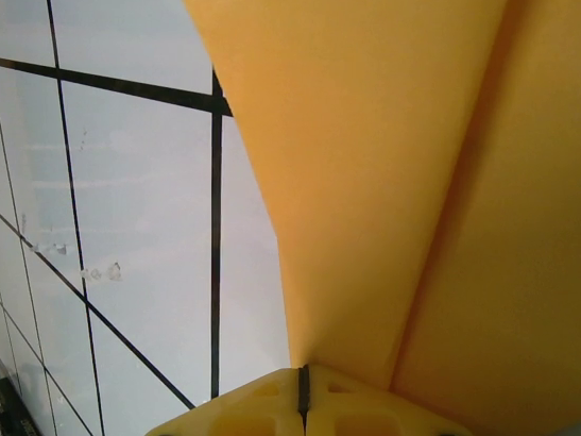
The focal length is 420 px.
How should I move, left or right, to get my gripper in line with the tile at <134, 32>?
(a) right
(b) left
b
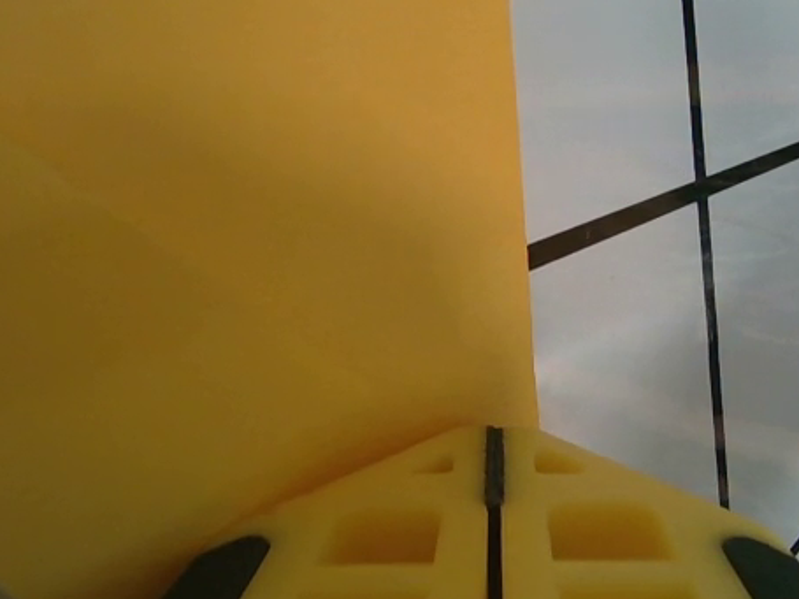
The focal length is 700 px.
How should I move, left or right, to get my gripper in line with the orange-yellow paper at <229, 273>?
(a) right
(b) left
b
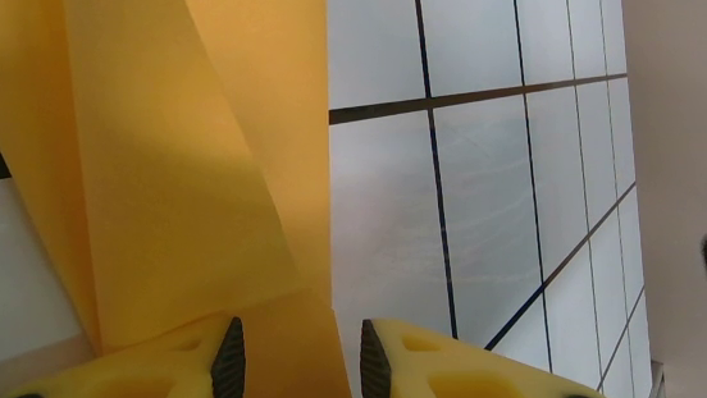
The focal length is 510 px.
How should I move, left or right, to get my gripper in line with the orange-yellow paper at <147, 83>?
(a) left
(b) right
a
